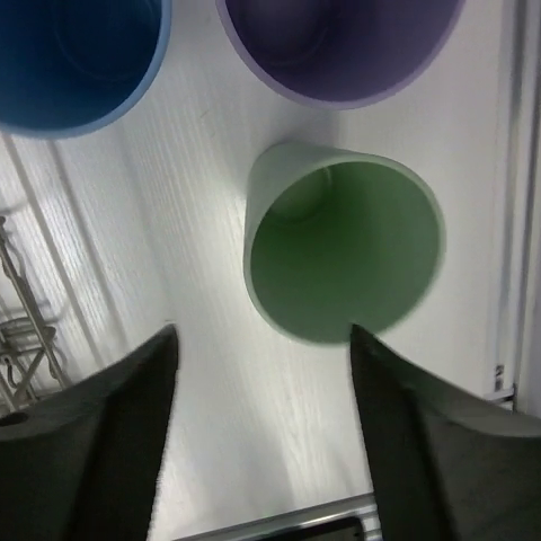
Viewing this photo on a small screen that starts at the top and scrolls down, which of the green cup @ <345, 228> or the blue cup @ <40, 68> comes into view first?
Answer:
the blue cup
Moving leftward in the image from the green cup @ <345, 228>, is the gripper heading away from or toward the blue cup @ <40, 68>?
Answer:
toward
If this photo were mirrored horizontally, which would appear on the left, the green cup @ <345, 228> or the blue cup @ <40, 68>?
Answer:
the green cup
